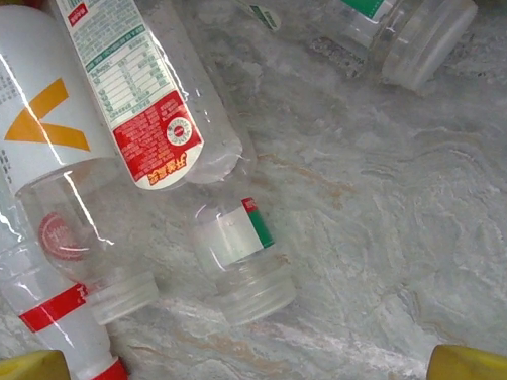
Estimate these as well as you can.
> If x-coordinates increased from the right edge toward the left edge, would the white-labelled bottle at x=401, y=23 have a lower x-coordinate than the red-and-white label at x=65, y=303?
Yes
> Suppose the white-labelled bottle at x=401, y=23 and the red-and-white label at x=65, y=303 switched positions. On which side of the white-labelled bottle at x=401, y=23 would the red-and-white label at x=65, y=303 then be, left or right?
Right
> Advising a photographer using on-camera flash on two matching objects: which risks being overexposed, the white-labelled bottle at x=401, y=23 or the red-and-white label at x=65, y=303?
The white-labelled bottle
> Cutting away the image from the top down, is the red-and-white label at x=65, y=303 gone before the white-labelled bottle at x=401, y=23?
No
